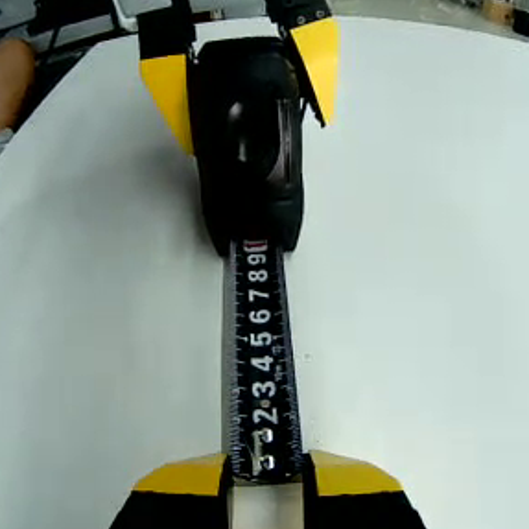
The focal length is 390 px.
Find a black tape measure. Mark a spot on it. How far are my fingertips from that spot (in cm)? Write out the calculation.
Where the fingertips would meet: at (268, 449), depth ≈ 12.5 cm
Black tape measure: at (260, 354), depth ≈ 13.5 cm
Forward = object depth − fingertip depth = 13.5 − 12.5 = 1.0 cm
Right of the fingertips ≈ -0.3 cm
Down from the fingertips ≈ -3.2 cm
Distance = √(forward² + right² + down²) = √(1.0² + (-0.3)² + (-3.2)²) = 3.4 cm
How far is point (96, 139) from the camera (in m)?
0.268
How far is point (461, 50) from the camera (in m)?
0.374
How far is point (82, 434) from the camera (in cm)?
13.3
